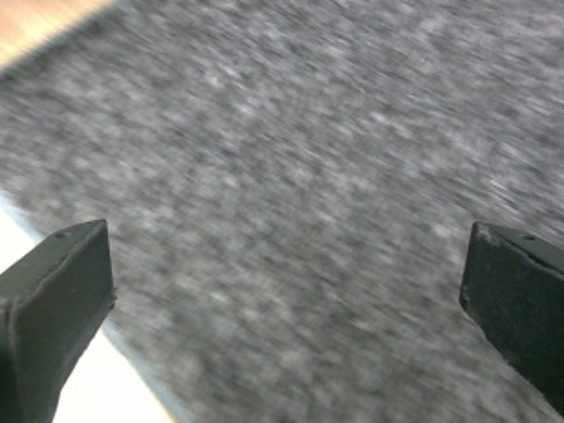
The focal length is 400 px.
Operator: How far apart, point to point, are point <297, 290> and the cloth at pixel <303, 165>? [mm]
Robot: 50 mm
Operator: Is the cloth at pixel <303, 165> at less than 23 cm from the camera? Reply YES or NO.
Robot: YES
